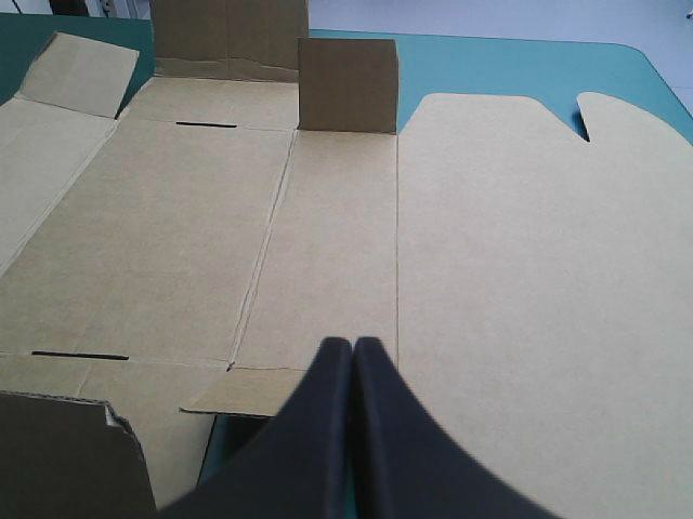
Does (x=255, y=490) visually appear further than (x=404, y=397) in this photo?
No

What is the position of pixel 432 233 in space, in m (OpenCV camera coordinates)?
(0.068, -0.001, 0.418)

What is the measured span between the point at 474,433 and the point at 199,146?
0.343 m

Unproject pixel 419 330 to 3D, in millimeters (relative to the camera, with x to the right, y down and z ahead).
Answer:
(48, 62, 345)

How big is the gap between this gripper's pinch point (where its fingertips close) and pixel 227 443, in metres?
0.189

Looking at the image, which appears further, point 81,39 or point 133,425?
point 81,39

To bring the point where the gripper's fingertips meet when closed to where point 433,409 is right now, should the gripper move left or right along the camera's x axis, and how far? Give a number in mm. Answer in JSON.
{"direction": "right", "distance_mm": 48}

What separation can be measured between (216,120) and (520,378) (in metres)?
0.368

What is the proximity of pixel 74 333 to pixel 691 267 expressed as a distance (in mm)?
426

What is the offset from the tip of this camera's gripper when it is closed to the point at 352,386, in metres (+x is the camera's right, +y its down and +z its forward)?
(0.000, -0.004, -0.024)

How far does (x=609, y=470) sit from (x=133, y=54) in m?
0.540

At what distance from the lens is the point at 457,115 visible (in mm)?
555

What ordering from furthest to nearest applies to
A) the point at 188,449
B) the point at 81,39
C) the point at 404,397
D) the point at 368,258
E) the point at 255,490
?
the point at 81,39 > the point at 368,258 > the point at 188,449 > the point at 404,397 > the point at 255,490

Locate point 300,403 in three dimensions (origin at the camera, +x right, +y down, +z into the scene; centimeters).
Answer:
(-0.7, 2.8, 8.9)

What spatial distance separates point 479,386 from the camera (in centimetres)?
31.5

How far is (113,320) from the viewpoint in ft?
1.118

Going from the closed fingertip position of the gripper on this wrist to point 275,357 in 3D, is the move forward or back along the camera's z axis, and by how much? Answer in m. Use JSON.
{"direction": "forward", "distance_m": 0.202}

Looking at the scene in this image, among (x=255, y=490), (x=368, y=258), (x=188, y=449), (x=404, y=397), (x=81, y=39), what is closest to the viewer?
(x=255, y=490)

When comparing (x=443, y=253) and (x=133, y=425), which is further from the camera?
(x=443, y=253)

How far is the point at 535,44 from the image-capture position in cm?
69.2

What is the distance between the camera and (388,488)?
0.066m

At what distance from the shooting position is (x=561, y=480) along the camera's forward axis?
27.4 centimetres

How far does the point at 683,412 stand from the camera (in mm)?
306

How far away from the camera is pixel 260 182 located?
0.458 metres

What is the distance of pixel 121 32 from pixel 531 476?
66.1 cm

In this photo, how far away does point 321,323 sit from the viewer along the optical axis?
0.346m

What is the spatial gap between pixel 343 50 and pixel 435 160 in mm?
129
